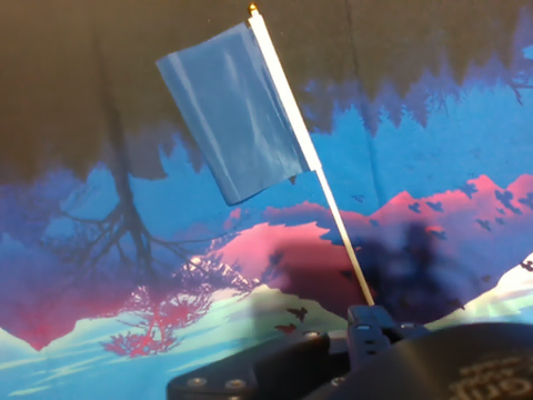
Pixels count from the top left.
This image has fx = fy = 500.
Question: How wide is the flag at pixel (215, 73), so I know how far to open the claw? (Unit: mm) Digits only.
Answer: 87

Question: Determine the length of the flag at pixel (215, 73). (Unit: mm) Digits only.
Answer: 143

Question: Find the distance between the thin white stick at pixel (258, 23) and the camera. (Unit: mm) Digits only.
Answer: 457

